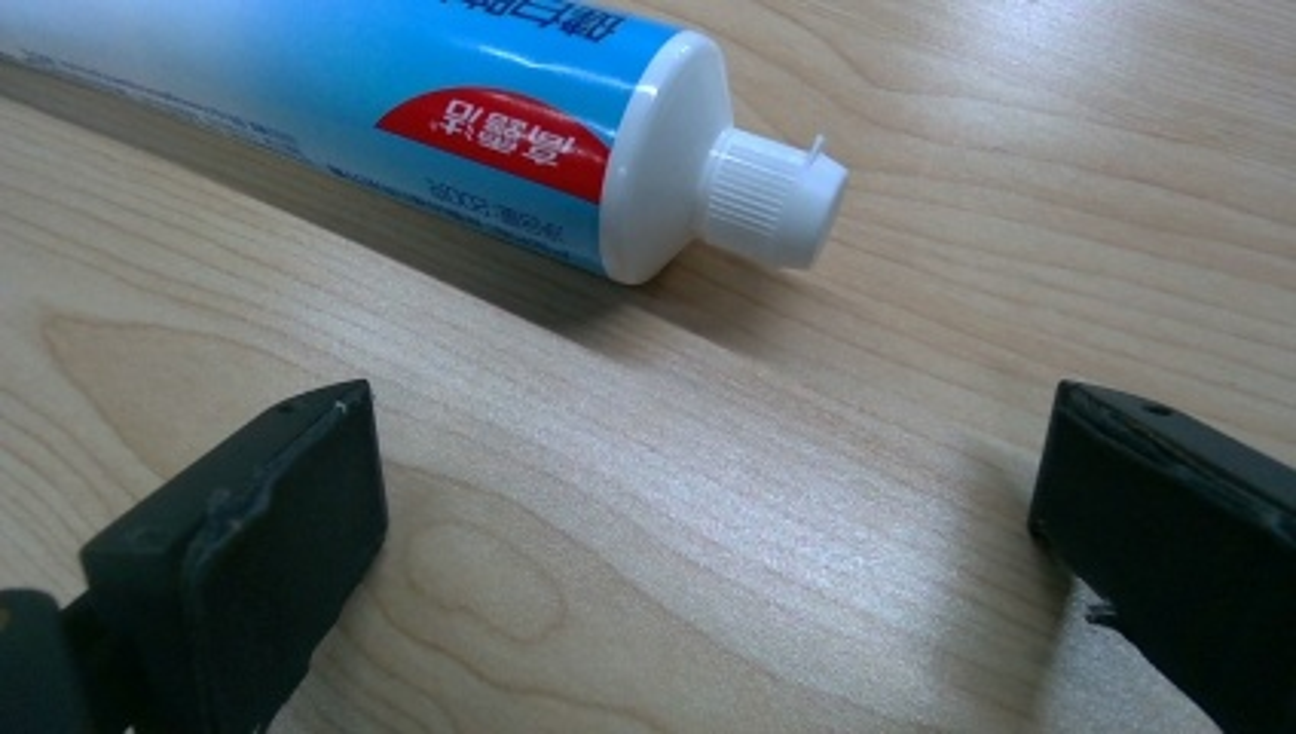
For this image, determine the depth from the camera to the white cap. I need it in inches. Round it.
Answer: 4 inches
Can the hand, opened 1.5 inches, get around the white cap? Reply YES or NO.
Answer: YES
